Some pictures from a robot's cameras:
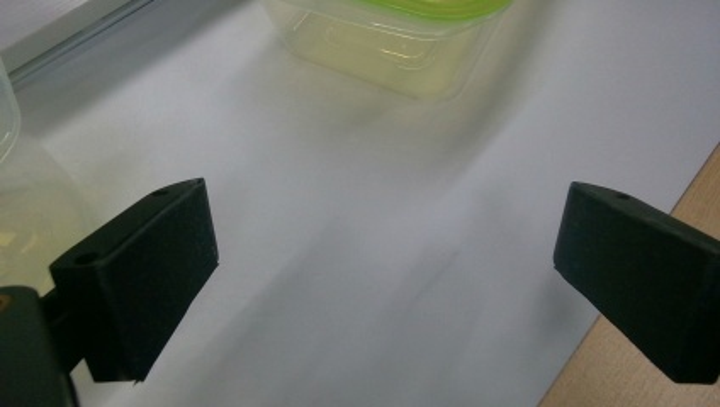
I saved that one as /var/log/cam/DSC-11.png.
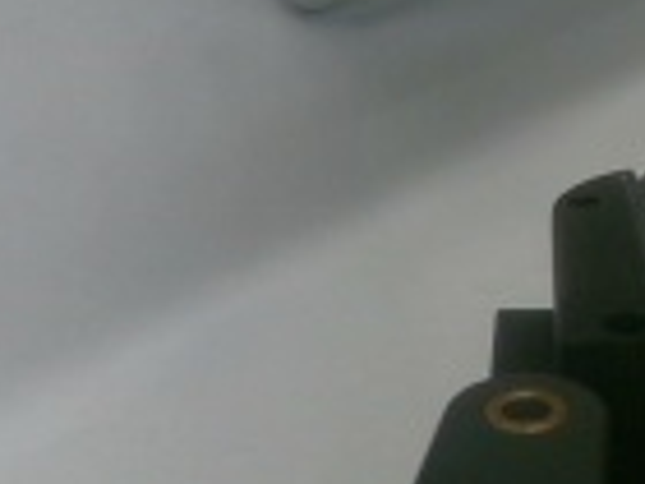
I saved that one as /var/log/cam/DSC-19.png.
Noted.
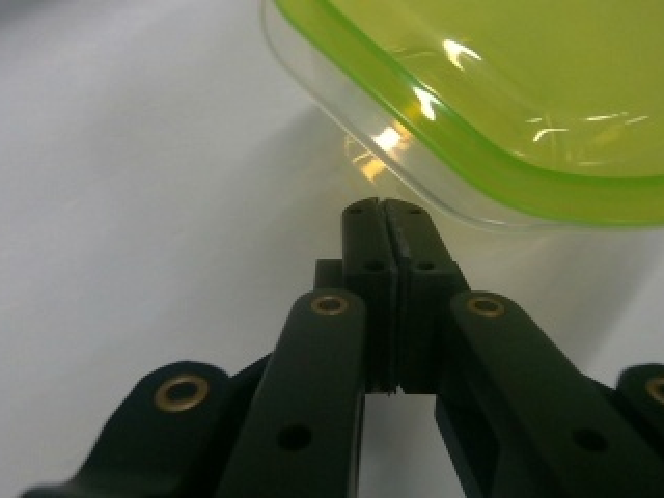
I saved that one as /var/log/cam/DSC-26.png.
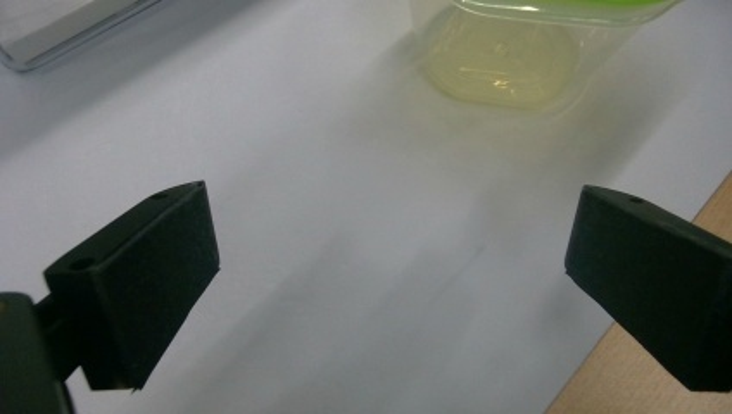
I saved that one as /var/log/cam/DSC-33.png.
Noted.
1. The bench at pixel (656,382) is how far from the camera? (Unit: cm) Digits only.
11.2
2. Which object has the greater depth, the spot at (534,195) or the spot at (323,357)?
spot at (534,195)
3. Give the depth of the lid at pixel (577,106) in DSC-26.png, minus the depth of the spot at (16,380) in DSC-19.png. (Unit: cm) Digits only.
-2.2
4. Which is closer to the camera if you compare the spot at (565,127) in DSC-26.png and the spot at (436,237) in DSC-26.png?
spot at (436,237) in DSC-26.png
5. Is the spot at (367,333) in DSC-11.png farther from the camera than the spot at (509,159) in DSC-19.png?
nope
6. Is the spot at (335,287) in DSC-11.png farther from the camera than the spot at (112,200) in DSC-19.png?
nope
